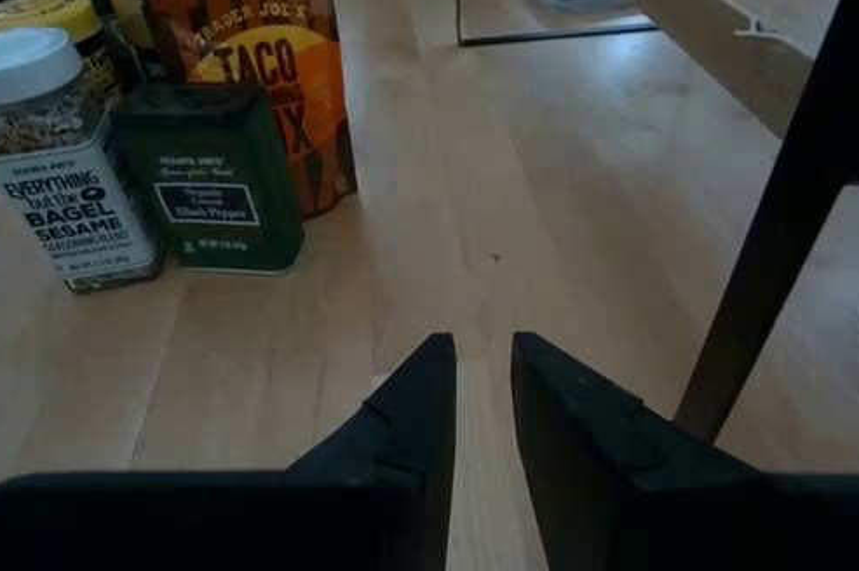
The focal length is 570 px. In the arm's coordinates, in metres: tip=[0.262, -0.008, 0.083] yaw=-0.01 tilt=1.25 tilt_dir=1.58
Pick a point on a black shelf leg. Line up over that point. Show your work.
Black shelf leg: pixel (790, 206)
Going straight down, the gripper lands at: (482, 562)
Error right in the image ≈ 0.039 m
Error up in the image ≈ -0.011 m, ignoring height (the point only appears above the landing spot because of the viewpoint)
Image right, in the arm's axes = (cos(yaw), sin(yaw)) = (cos(-0.01), sin(-0.01)) = (1.000, -0.010)
Image up, in the arm's axes = (-sin(yaw), cos(yaw)) = (0.010, 1.000)
Move = error right × image right + error up × image up = 0.039 × (1.000, -0.010) + (-0.011) × (0.010, 1.000) = (0.039, -0.011) m
Target = tip + move = (0.262, -0.008) + (0.039, -0.011) = (0.301, -0.019) m
Distance to move = √(0.039² + (-0.011)²) = 0.041 m
Lined up to begin with (within 0.02 m)? 0.041 ≥ 0.02, so no
